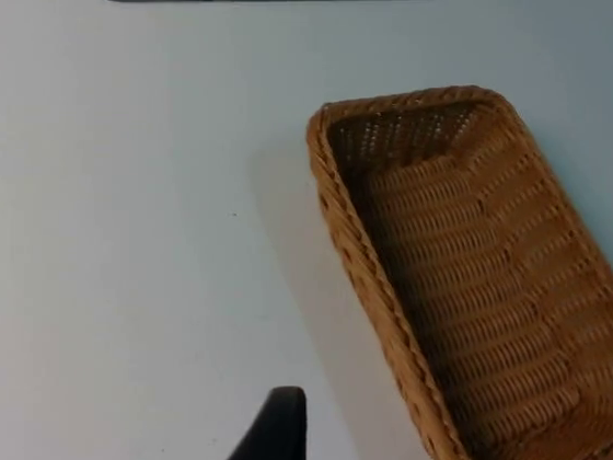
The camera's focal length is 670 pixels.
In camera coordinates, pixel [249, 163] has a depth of 544 millimetres.
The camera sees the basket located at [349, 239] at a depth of 462 millimetres.
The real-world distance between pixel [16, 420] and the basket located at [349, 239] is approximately 232 millimetres.
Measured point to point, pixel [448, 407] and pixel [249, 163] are 243 millimetres apart.
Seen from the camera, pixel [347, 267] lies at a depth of 502 millimetres.
